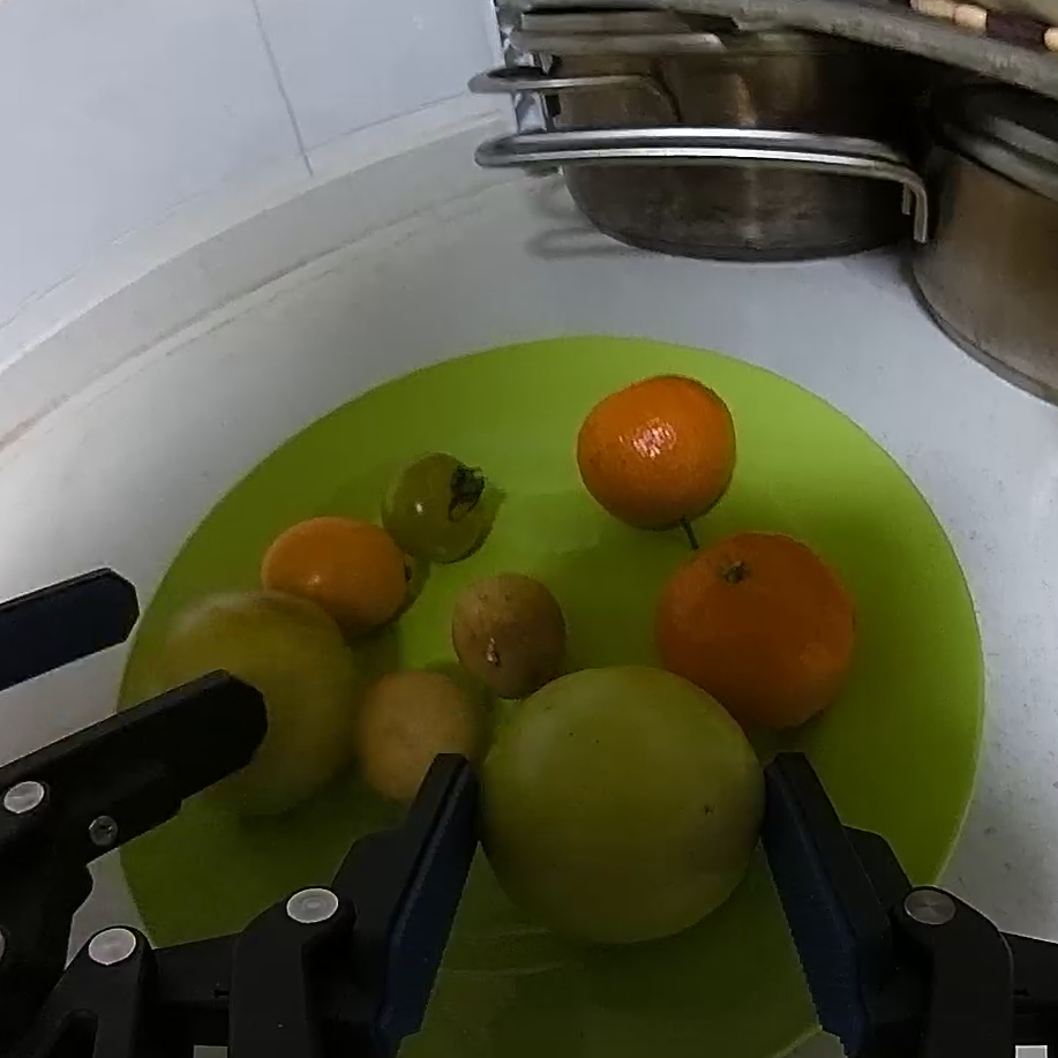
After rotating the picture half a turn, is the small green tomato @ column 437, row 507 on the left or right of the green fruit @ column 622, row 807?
right
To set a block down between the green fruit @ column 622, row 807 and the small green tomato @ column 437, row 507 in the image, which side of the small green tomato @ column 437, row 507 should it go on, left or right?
right
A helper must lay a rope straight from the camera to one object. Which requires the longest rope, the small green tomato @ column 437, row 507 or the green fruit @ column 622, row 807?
the small green tomato
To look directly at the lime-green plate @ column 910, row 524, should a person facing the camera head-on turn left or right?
left
